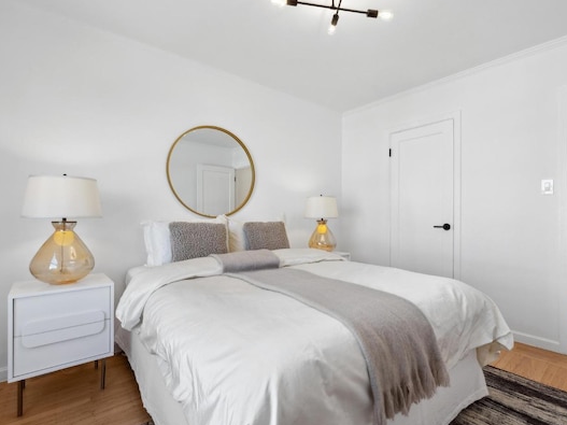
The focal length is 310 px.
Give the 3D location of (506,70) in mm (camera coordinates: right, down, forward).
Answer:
(2006, -1277, 2678)

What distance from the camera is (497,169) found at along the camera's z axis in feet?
8.98

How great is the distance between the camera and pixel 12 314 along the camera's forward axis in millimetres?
1772

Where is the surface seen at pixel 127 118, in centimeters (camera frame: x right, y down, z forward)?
(-126, -76, 262)

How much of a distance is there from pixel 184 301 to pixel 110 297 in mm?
837

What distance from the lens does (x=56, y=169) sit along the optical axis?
7.72 feet

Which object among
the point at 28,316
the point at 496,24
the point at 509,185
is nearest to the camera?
the point at 28,316

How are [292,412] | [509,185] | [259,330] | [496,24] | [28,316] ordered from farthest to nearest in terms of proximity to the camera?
[509,185] → [496,24] → [28,316] → [259,330] → [292,412]

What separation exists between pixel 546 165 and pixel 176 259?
3033 mm

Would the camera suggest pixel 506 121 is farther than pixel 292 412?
Yes

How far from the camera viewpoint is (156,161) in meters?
2.76

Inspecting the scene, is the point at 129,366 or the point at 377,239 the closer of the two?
the point at 129,366

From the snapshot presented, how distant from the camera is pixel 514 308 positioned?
104 inches

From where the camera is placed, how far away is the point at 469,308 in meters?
1.61

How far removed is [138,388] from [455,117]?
3506mm

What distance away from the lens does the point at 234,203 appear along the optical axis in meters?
3.20

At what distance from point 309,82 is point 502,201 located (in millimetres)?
2222

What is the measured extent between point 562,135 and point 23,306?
3870 millimetres

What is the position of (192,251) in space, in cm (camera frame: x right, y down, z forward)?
(-66, 28, 235)

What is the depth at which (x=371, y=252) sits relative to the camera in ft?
12.7

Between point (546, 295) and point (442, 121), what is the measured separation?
1.84 meters

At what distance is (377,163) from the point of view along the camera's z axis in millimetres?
3792

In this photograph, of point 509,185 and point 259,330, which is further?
point 509,185
